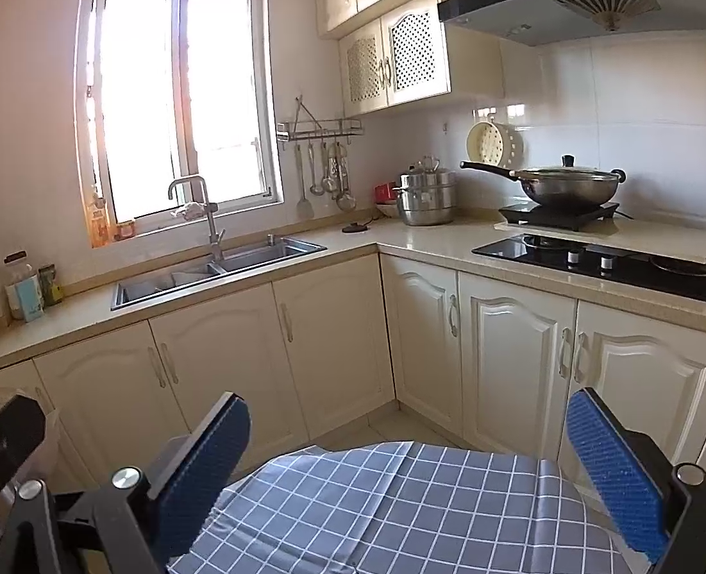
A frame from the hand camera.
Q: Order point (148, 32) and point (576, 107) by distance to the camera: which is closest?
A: Point (576, 107) is closer.
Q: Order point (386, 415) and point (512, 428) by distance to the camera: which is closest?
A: Point (512, 428) is closer.
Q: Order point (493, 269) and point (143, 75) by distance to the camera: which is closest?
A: Point (493, 269) is closer.
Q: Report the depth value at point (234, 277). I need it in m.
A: It's roughly 1.27 meters from the lens.
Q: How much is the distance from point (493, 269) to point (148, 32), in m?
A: Estimated: 1.87 meters.
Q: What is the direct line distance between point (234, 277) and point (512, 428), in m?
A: Roughly 1.03 meters.
